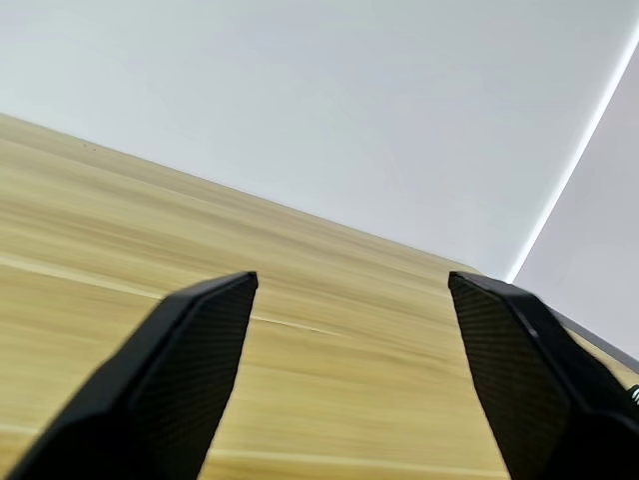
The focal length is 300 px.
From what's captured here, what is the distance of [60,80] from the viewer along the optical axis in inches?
17.74

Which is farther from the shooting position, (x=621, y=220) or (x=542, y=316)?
(x=621, y=220)

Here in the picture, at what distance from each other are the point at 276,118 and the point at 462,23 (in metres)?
0.359

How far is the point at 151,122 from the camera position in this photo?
1.606 feet

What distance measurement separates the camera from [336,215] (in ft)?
1.997

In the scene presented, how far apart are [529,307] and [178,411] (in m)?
0.078

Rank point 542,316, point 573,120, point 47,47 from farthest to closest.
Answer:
point 573,120 > point 47,47 > point 542,316

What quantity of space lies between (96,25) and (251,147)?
0.867 ft

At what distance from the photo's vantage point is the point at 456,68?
543 millimetres

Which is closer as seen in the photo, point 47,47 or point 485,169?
point 47,47

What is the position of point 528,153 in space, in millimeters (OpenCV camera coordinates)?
(417, -208, 623)

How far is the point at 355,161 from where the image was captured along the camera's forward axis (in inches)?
22.66

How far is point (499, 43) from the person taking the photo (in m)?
0.538

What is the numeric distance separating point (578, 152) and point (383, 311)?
602 mm

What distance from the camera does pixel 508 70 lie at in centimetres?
55.7

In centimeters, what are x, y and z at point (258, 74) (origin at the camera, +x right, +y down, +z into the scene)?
(-10.7, -28.8, 48.6)

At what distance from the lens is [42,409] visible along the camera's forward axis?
14.6cm

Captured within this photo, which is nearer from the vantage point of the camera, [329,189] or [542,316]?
[542,316]

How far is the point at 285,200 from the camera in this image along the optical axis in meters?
0.574

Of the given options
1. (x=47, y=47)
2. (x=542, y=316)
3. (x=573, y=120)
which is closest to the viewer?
(x=542, y=316)

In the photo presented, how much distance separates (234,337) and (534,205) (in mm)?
747

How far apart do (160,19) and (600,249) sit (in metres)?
0.810

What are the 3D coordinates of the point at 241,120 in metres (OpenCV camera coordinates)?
(-0.140, -0.224, 0.506)
